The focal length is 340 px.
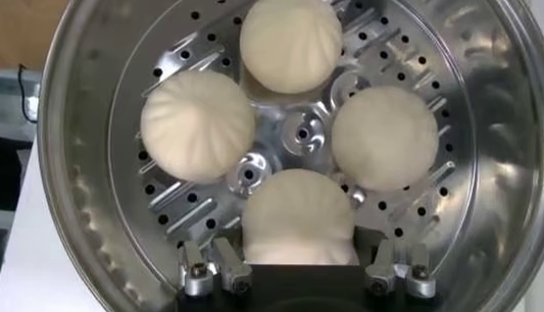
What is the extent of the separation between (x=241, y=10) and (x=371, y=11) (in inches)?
4.15

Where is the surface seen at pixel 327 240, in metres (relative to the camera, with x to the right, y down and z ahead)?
(0.036, 0.055, 0.217)

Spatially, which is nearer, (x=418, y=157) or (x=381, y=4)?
(x=418, y=157)

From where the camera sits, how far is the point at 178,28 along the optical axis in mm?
256

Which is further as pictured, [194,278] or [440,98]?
[440,98]

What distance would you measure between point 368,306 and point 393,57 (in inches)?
7.97

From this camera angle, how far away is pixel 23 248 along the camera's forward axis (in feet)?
1.206

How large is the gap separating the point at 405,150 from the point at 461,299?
9.2 cm

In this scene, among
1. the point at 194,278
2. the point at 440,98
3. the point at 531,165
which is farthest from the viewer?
the point at 440,98

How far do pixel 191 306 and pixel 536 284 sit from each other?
42.7cm

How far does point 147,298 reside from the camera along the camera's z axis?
0.187m

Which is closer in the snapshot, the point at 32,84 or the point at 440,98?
the point at 440,98

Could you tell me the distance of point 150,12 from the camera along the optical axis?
0.238m

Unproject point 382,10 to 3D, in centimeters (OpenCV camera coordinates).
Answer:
(9.0, -11.9, 26.9)

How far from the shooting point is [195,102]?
20.4 centimetres

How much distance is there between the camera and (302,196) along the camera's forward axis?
22.9cm

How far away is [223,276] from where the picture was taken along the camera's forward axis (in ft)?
0.497

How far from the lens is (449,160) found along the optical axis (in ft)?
0.833

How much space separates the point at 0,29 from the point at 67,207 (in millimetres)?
1394

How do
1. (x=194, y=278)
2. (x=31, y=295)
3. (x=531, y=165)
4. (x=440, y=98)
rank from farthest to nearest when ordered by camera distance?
1. (x=31, y=295)
2. (x=440, y=98)
3. (x=531, y=165)
4. (x=194, y=278)

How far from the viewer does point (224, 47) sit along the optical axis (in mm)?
260

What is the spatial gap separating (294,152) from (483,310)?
150 millimetres

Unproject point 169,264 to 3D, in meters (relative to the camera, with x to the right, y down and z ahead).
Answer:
(-0.071, 0.076, 0.235)
